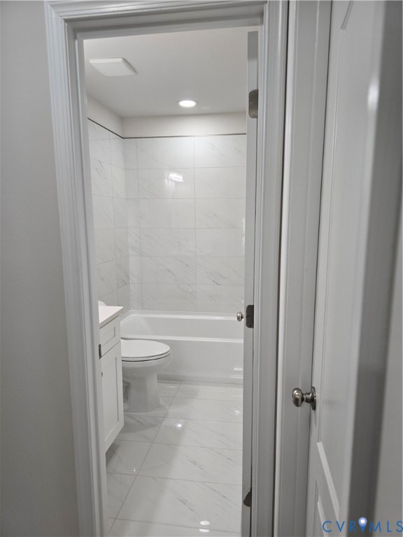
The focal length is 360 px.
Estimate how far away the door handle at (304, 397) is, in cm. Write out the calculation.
Endpoints: (291, 398), (316, 398)
Actual span ~ 7.2 cm
Span in pixels = 316 - 291 = 25 px
Depth = focal length * actual span / span in pixels = 360 * 7.2 / 25 = 103.7 cm
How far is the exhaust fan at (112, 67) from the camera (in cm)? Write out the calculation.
Endpoints: (89, 59), (136, 72)
Actual span ~ 32.7 cm
Span in pixels = sqrt((136 - 89)**2 + (72 - 59)**2) = 49 px
Depth = focal length * actual span / span in pixels = 360 * 32.7 / 49 = 240.2 cm
